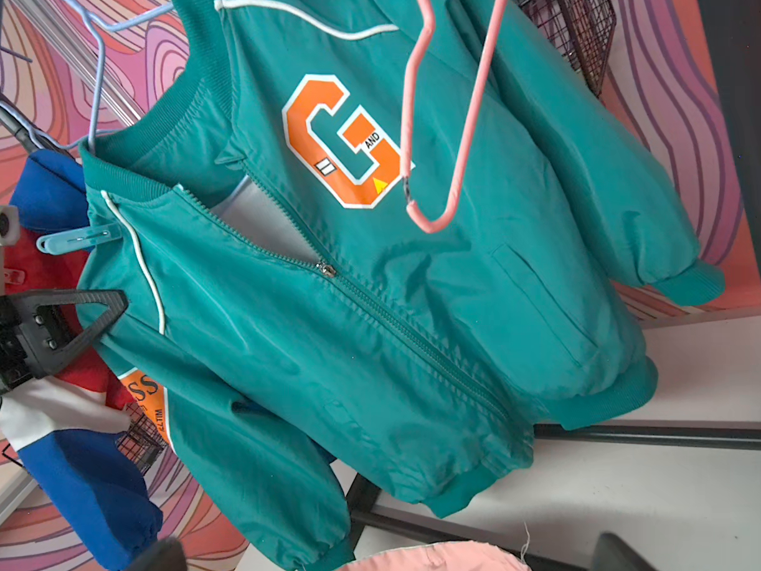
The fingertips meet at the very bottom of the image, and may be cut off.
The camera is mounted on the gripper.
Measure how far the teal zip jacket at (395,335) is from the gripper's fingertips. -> Around 0.297 m, I'd say.
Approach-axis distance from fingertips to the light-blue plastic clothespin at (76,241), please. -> Roughly 0.290 m ahead of the tips.
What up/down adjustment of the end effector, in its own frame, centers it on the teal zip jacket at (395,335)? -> The gripper should go 0.098 m down.
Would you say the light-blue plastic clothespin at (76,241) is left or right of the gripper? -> Confirmed: left.
